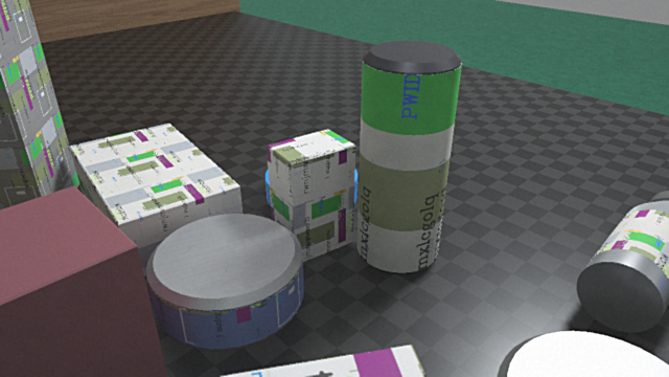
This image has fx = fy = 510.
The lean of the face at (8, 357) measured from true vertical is 0°.
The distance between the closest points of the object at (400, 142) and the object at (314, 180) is 0.004 m.
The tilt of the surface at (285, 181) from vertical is 0°.
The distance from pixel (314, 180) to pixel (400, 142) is 0.062 m.
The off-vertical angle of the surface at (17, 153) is 0°.
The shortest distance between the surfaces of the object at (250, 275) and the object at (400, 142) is 0.042 m.
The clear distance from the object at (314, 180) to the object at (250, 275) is 0.005 m.
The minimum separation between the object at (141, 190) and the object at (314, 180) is 0.020 m.
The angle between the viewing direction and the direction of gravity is 60°.
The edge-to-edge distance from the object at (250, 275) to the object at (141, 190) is 0.007 m.
